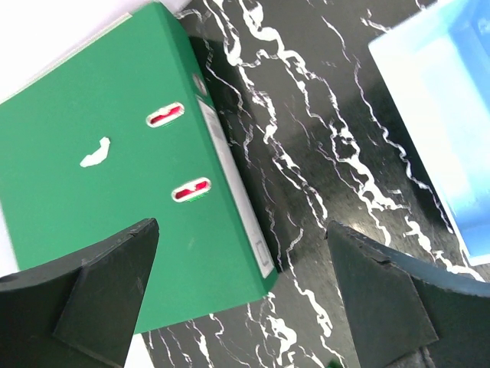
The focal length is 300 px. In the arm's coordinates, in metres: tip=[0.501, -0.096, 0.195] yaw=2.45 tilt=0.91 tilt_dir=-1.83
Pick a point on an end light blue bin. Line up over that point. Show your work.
End light blue bin: at (436, 93)
Spot straight below the gripper: (325, 196)
Offset right in the image: about 0.094 m
Offset up in the image: about 0.095 m
Image right, in the arm's axes = (cos(yaw), sin(yaw)) = (cos(2.45), sin(2.45)) = (-0.770, 0.638)
Image up, in the arm's axes = (-sin(yaw), cos(yaw)) = (-0.638, -0.770)
Move = offset right * image right + offset up * image up = 0.094 * (-0.770, 0.638) + 0.095 * (-0.638, -0.770) = (-0.133, -0.013) m
Target = tip + move = (0.501, -0.096) + (-0.133, -0.013) = (0.368, -0.109) m
Length of the move = sqrt((-0.133)^2 + (-0.013)^2) = 0.134 m
Lined up already (within 0.02 m)? 0.134 >= 0.02, so no
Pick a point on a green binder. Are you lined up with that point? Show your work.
Green binder: at (115, 169)
Spot straight below the gripper: (325, 196)
Offset right in the image: about -0.197 m
Offset up in the image: about 0.025 m
Image right, in the arm's axes = (cos(yaw), sin(yaw)) = (cos(2.45), sin(2.45)) = (-0.770, 0.638)
Image up, in the arm's axes = (-sin(yaw), cos(yaw)) = (-0.638, -0.770)
Move = offset right * image right + offset up * image up = -0.197 * (-0.770, 0.638) + 0.025 * (-0.638, -0.770) = (0.136, -0.145) m
Target = tip + move = (0.501, -0.096) + (0.136, -0.145) = (0.637, -0.241) m
Length of the move = sqrt(0.136^2 + (-0.145)^2) = 0.199 m
Lined up (within 0.02 m)? 0.199 >= 0.02, so no
